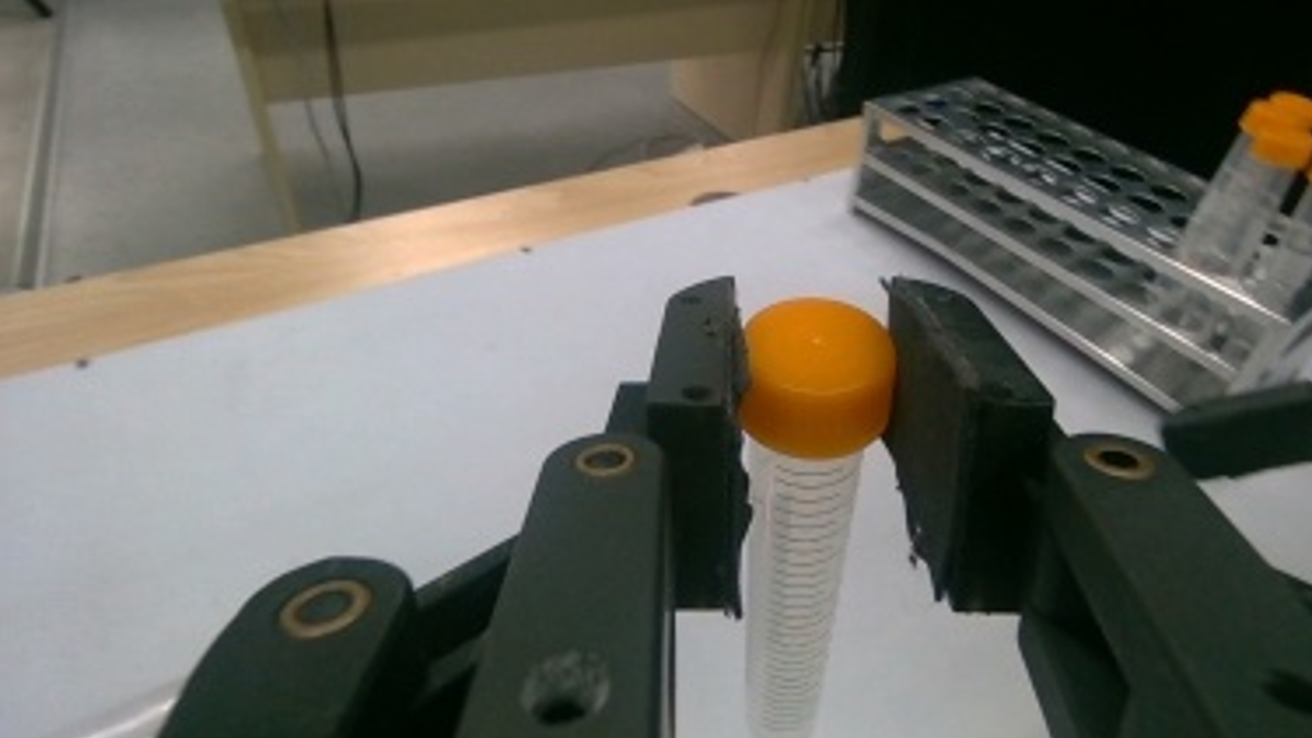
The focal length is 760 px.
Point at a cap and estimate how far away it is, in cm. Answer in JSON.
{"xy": [816, 375], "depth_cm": 9.1}
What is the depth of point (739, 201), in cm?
48.4
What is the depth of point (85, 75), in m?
2.135
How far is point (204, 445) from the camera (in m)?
0.292
